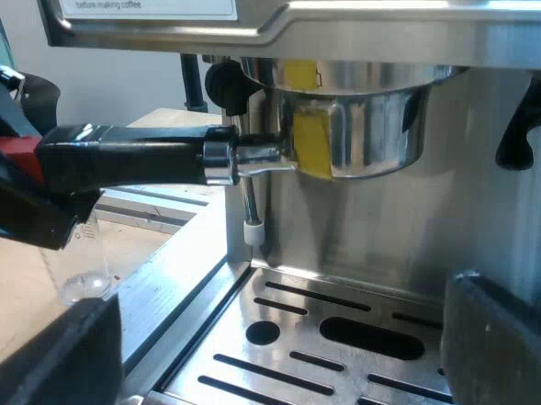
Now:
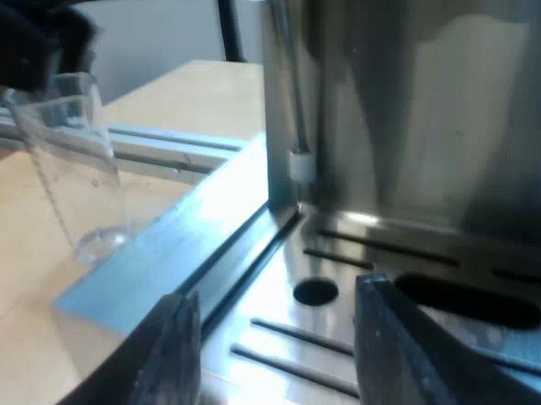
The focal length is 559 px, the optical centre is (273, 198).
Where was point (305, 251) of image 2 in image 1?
[255, 300]
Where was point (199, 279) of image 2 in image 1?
[172, 324]
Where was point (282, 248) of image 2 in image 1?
[238, 297]
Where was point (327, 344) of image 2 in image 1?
[271, 374]
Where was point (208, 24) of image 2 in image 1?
[171, 66]
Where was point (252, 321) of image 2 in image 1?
[214, 357]
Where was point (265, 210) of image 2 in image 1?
[225, 263]
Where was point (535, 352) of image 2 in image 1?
[416, 376]
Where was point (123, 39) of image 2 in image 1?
[87, 76]
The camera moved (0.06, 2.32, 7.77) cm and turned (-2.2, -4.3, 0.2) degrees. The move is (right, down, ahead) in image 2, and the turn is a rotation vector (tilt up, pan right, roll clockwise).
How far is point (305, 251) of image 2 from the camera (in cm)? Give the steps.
Match in image 1: (255, 300)
Lens distortion: small
Without the rotation = (255, 300) rotated by (2.2, 4.3, -0.2) degrees = (297, 278)
Shift in y = 278 − 251 = 27 px
Pixels from centre = 278 − 198 = 80 px
Depth = (focal length × move down − pixels from centre × move ahead) ÷ shift = (559 × 2.32 − 80 × 7.77) ÷ 27 = (1296.88 − 621.6) ÷ 27 = 675.28 ÷ 27 = 25.0 cm
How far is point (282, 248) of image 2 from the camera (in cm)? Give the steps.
Match in image 1: (238, 297)
Lens distortion: small
Without the rotation = (238, 297) rotated by (2.2, 4.3, -0.2) degrees = (280, 275)
Shift in y = 275 − 248 = 27 px
Pixels from centre = 275 − 198 = 77 px
Depth = (focal length × move down − pixels from centre × move ahead) ÷ shift = (559 × 2.32 − 77 × 7.77) ÷ 27 = (1296.88 − 598.29) ÷ 27 = 698.59 ÷ 27 = 25.9 cm
